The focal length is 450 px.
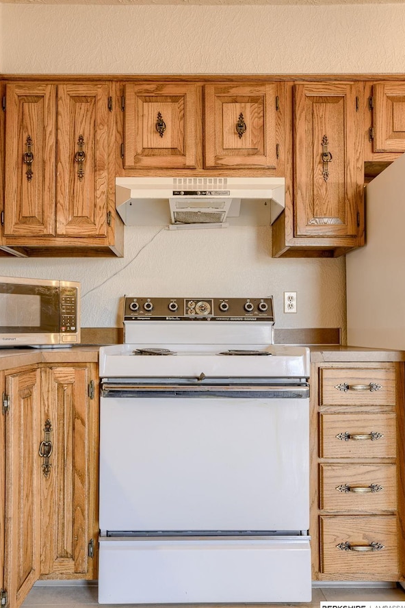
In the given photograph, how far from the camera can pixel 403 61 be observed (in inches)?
82.5

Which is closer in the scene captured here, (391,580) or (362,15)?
(391,580)

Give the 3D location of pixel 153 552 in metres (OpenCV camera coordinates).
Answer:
(-0.17, 0.88, 1.61)

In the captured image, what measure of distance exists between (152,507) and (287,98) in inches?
70.6

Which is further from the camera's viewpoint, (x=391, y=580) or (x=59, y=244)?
(x=59, y=244)

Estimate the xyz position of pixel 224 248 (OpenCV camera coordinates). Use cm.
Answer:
(11, -28, 230)

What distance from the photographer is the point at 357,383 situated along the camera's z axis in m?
1.71

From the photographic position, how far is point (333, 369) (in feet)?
5.64

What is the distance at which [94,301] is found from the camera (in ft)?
7.50

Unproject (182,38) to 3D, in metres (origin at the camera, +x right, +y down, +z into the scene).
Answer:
(-0.09, -1.24, 2.10)

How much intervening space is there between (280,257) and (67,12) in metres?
1.54

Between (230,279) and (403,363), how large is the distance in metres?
0.91

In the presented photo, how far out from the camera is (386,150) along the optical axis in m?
2.03

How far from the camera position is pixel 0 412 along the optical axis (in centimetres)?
135

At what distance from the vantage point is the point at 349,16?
211 centimetres

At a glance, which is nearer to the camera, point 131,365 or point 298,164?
point 131,365

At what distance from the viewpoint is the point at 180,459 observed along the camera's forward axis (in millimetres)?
1658

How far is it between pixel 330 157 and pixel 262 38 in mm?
656

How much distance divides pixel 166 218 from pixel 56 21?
3.41 feet

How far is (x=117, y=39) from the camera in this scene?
2096 millimetres

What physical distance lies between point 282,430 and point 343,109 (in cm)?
142
